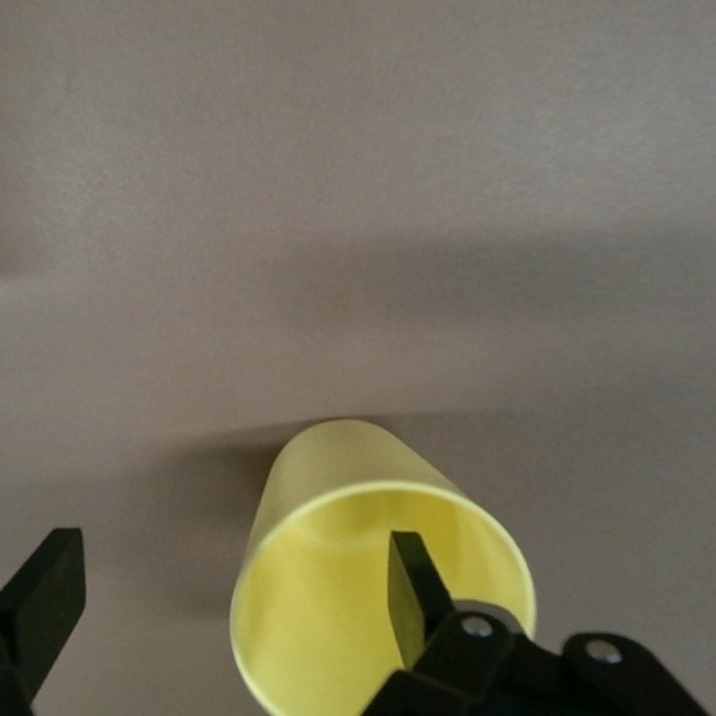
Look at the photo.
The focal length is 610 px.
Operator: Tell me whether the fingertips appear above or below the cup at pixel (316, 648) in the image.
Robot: Above.
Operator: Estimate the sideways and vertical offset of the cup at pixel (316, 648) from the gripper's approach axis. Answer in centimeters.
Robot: Right by 2.3 centimeters; down by 2.9 centimeters.
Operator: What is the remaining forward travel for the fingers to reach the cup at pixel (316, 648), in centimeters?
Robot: Approximately 1.3 centimeters.
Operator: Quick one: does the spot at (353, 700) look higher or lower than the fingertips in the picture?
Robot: Lower.
